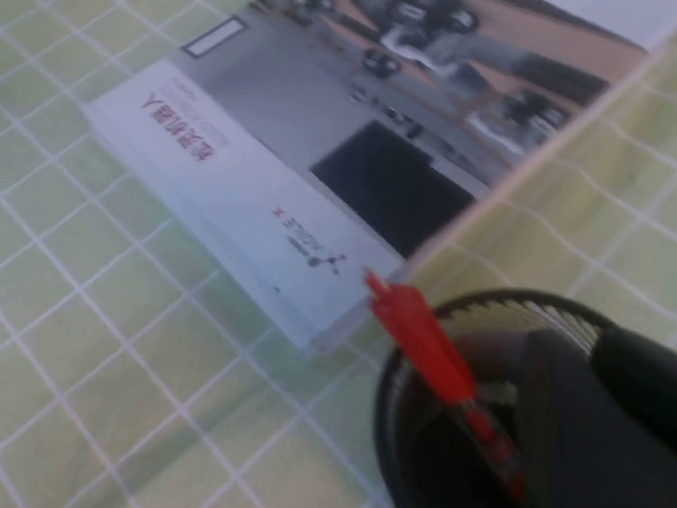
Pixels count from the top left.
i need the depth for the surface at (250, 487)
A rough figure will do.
29 cm
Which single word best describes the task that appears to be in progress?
Grasping
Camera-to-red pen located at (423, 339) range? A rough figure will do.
20 cm
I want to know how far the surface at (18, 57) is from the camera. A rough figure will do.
47 cm
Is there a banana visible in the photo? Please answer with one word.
No
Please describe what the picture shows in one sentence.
The picture shows a red pen-like object at a round black mesh container, beside a white box with red and dark printing and a printed picture, all on a pale green surface with a grid of white lines.
